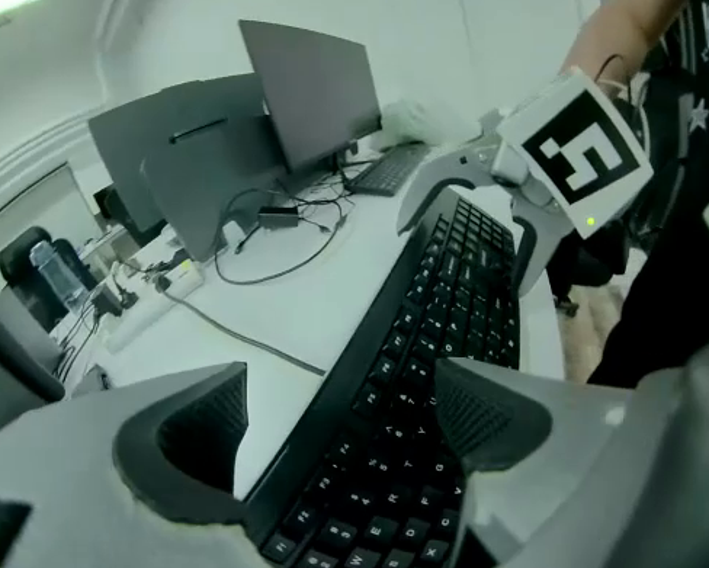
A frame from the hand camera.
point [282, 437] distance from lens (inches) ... 7
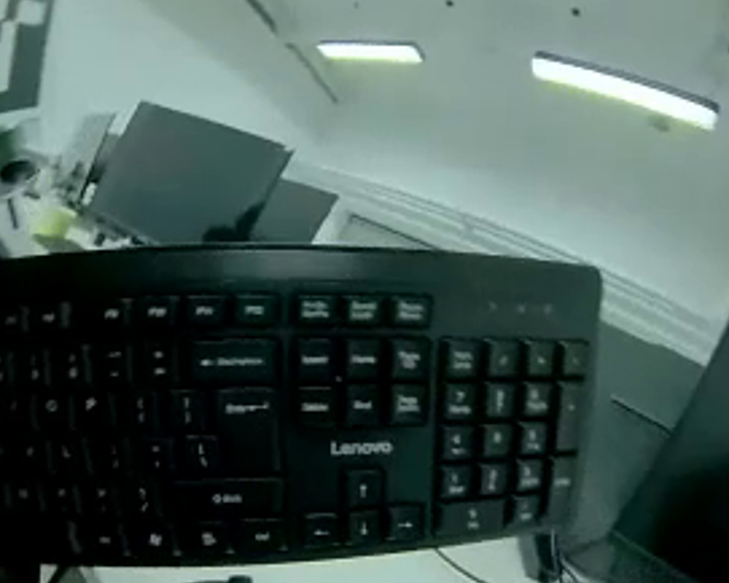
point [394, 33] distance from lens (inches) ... 153
